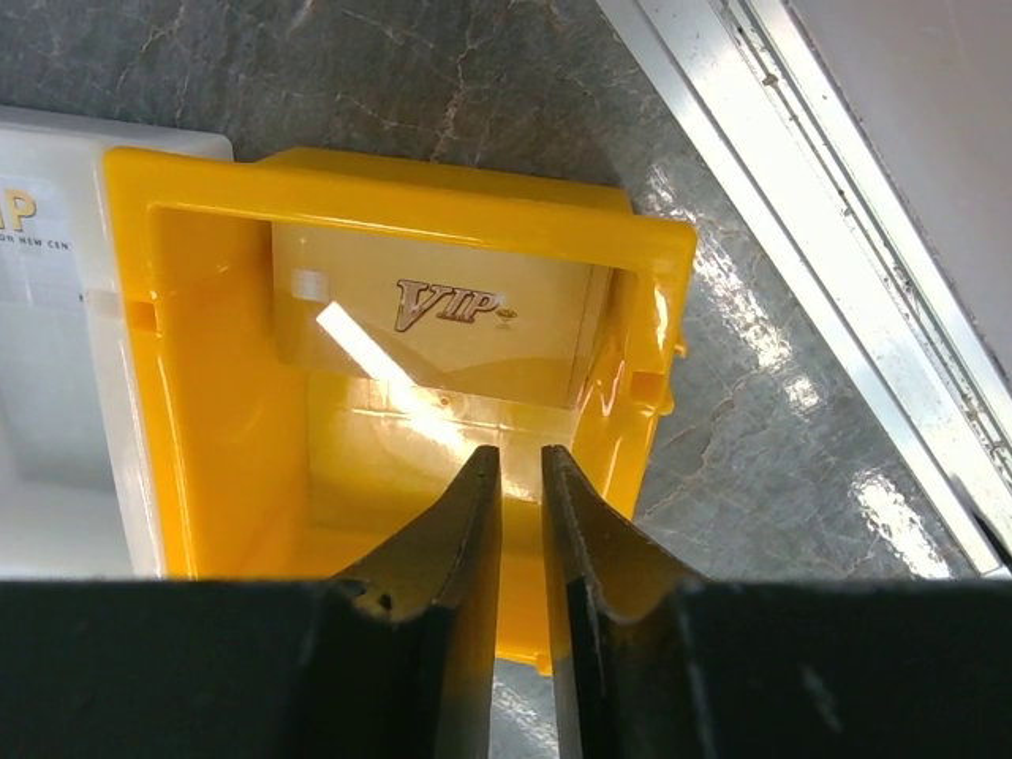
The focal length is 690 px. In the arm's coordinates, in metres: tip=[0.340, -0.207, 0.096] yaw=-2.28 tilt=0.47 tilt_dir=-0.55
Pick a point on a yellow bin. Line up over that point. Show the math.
Yellow bin: at (320, 415)
Going straight down, the gripper lands at: (539, 366)
Gap right in the image ≈ -0.081 m
Gap up in the image ≈ -0.036 m
Image right, in the arm's axes = (cos(yaw), sin(yaw)) = (cos(-2.28), sin(-2.28)) = (-0.651, -0.759)
Image up, in the arm's axes = (-sin(yaw), cos(yaw)) = (0.759, -0.651)
Move = gap right * image right + gap up * image up = -0.081 * (-0.651, -0.759) + (-0.036) * (0.759, -0.651) = (0.025, 0.085) m
Goal = tip + move = (0.340, -0.207) + (0.025, 0.085) = (0.365, -0.122) m
Length of the move = sqrt(0.025^2 + 0.085^2) = 0.089 m
Lined up before moving (within 0.02 m)? 0.089 >= 0.02, so no
